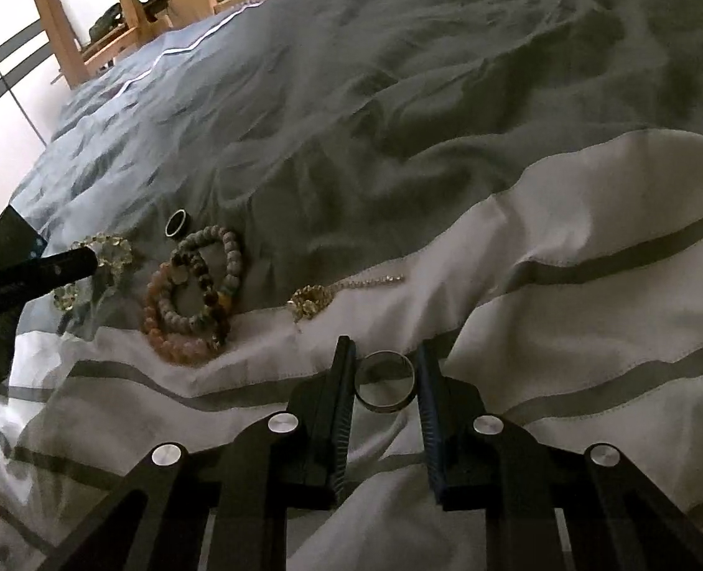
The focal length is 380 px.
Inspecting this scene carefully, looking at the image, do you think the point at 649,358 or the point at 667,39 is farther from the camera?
the point at 667,39

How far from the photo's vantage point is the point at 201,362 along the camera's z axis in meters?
0.176

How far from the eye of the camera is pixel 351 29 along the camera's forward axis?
0.307 meters

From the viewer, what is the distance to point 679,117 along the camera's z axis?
0.429ft

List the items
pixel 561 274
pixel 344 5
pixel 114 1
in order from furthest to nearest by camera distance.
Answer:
pixel 114 1, pixel 344 5, pixel 561 274

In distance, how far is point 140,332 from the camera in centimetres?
19.8

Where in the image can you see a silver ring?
(384, 381)

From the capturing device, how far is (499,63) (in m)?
0.184

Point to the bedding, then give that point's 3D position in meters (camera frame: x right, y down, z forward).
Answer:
(637,261), at (0.102, -0.007, 0.110)

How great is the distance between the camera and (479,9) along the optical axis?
262 mm

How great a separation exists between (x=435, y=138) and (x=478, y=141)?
0.083 ft

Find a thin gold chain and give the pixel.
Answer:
(318, 297)

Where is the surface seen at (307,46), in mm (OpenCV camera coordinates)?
(-48, -229, 319)

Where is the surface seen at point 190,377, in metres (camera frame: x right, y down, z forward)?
(-0.078, 0.045, 0.171)

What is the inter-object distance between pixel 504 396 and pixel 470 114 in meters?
0.143

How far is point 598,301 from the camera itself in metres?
0.111

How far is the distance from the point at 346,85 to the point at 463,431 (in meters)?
0.251

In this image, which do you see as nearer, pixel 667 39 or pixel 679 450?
pixel 679 450

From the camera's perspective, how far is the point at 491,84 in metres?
0.182

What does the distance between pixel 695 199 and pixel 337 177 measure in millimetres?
164
